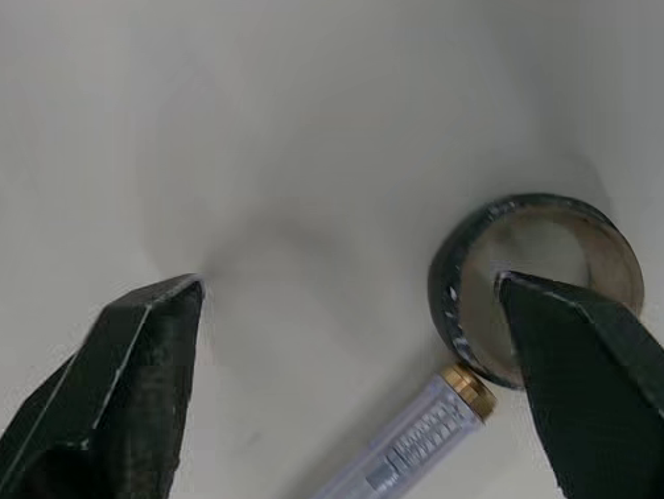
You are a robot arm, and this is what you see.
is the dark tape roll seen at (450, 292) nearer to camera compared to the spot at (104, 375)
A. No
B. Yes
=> A
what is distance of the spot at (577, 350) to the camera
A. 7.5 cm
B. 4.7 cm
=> A
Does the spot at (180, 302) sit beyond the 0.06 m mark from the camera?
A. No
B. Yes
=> B
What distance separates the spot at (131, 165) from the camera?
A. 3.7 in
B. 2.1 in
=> A
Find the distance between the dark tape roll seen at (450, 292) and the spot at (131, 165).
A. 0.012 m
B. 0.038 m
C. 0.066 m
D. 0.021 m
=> C
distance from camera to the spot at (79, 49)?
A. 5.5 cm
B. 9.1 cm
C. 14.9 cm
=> B
